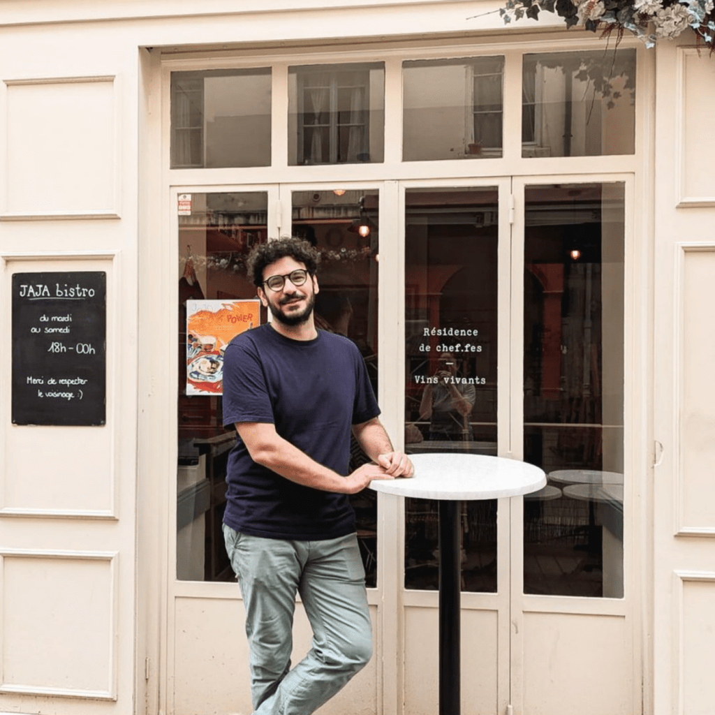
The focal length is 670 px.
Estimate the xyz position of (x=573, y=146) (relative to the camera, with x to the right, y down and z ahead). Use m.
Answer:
(0.96, -0.93, 2.99)

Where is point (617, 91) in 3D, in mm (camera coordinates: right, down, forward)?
(1144, -1171, 2965)

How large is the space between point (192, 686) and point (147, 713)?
0.24 meters

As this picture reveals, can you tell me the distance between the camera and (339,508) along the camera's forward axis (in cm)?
247

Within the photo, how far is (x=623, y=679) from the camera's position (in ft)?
9.62

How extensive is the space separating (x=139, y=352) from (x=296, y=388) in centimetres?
101

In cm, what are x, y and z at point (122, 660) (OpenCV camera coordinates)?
(-105, 136, 302)

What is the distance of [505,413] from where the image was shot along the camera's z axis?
302 cm

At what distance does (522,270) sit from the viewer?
119 inches

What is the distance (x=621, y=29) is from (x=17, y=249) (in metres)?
2.79

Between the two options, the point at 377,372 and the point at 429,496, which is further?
the point at 377,372

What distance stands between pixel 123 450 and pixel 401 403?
4.14 feet

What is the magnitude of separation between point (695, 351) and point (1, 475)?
3092mm

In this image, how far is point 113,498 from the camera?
9.86 feet

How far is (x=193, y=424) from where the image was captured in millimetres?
3184

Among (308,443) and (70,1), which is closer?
(308,443)

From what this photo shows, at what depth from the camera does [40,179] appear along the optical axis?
307cm

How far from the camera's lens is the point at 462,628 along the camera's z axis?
3016 mm

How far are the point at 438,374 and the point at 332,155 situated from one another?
1119 millimetres

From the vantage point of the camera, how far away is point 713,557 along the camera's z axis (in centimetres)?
276

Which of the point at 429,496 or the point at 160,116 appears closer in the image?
the point at 429,496
